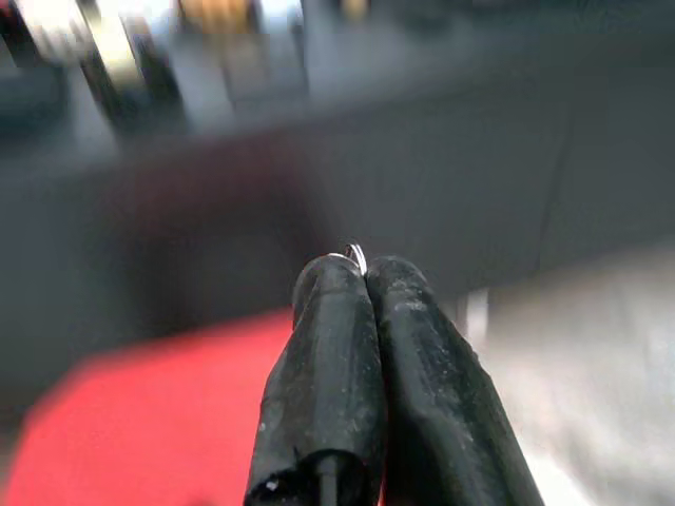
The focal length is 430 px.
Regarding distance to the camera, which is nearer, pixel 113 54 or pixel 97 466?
pixel 97 466

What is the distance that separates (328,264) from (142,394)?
10.38 inches

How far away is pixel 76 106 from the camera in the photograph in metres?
0.354

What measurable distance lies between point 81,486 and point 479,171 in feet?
1.297

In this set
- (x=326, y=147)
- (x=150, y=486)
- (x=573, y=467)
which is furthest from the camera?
(x=573, y=467)

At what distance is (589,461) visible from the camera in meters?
0.642

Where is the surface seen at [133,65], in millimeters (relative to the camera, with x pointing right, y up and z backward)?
(-152, 138, -327)

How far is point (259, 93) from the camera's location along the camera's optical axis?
341 mm

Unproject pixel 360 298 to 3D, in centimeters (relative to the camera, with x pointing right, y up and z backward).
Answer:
(0.4, -0.9, -7.1)

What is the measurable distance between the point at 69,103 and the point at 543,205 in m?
0.475

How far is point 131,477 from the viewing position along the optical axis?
0.253 m

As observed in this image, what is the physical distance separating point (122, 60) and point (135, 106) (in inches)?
1.31

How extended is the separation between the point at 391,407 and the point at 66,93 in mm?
423

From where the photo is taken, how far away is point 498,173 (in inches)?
16.67

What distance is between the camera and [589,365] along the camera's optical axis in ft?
2.466

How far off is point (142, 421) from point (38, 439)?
2.70 inches

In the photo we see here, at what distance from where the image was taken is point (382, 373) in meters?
0.063

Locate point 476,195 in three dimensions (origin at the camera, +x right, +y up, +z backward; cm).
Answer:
(14.6, 5.2, -43.5)

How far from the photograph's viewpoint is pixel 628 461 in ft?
2.083

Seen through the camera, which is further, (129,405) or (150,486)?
(129,405)

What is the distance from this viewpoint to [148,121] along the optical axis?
1.064 feet

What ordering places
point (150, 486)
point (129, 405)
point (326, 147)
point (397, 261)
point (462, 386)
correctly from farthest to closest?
point (326, 147)
point (129, 405)
point (150, 486)
point (397, 261)
point (462, 386)

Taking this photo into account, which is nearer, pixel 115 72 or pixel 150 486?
pixel 150 486
